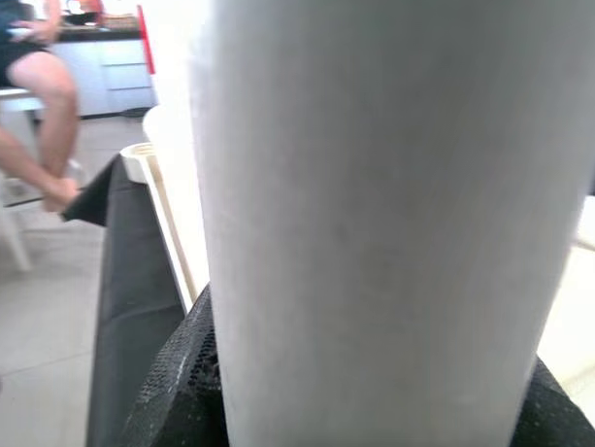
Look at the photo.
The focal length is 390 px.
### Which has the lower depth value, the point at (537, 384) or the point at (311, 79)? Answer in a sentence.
It's the point at (311, 79).

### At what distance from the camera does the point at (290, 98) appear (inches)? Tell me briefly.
1.8 in.

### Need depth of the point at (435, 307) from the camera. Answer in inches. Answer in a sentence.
The point at (435, 307) sits about 2.0 in away.

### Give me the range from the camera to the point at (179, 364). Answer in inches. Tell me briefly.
2.5 in or so.

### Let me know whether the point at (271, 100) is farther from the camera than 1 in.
yes

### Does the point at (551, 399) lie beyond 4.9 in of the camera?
no

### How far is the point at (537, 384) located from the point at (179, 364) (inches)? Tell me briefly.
Approximately 2.3 in.

